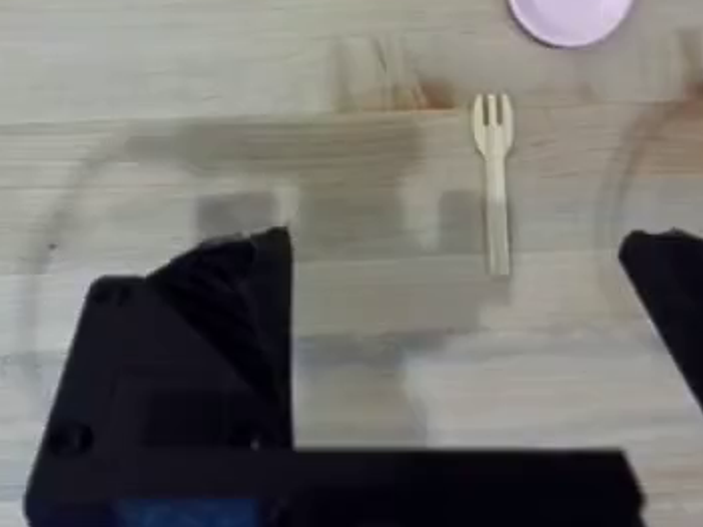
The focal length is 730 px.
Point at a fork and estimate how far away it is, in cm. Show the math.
Position in the image: (495, 175)
Edge pixels: (491, 95), (491, 275)
Size in pixels = 275 - 95 = 180 px
Physical size ~ 11.2 cm
Distance = focal length * physical size / size in pixels = 730 * 11.2 / 180 = 45.4 cm
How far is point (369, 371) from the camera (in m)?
0.452
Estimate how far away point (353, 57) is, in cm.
45.0
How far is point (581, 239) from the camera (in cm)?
45.8
